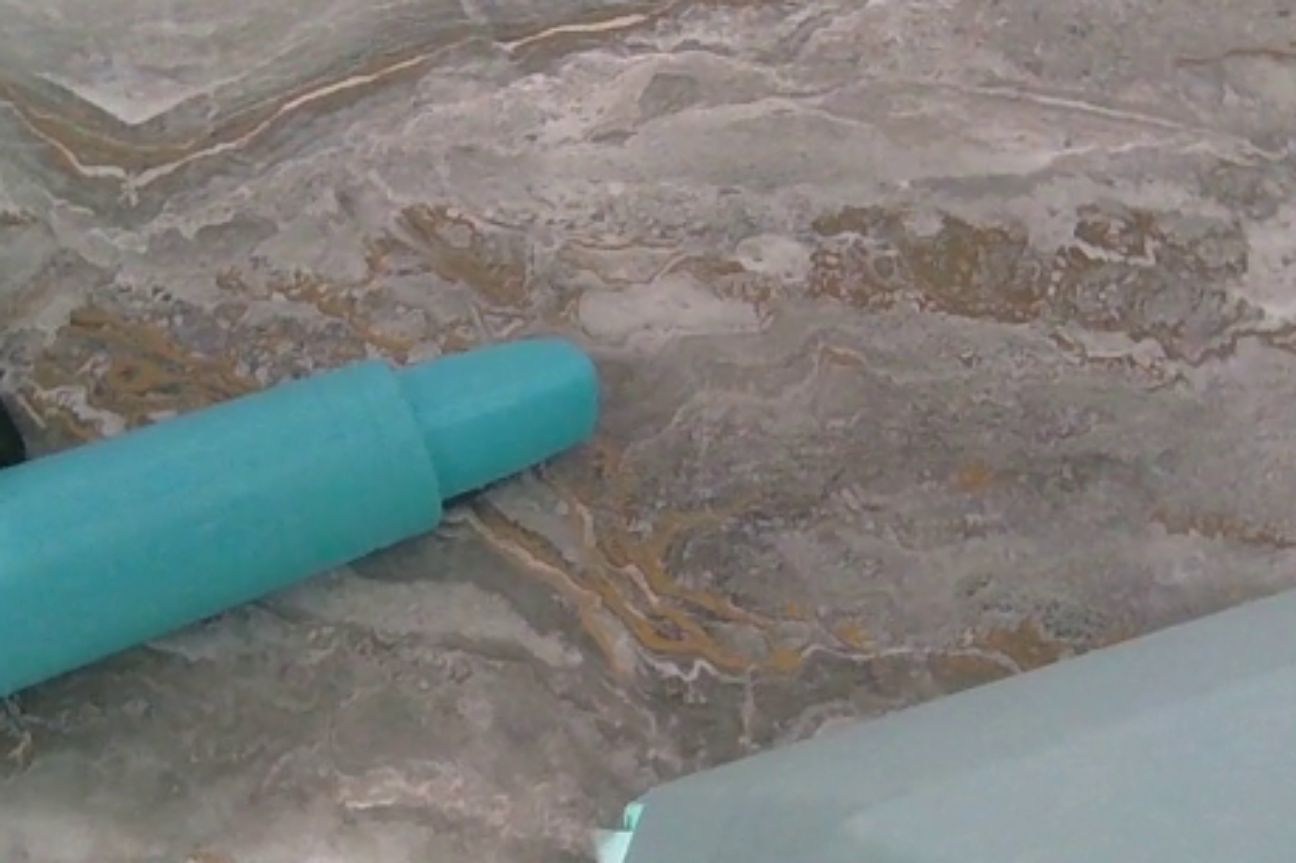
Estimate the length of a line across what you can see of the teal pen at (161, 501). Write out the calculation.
Real size ≈ 3.2 cm
Edge pixels: (134, 430), (206, 616)
Size in pixels = sqrt((206 - 134)^2 + (616 - 430)^2) = 199 px
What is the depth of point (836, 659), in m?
0.221
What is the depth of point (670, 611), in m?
0.216
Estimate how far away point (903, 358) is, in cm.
24.7
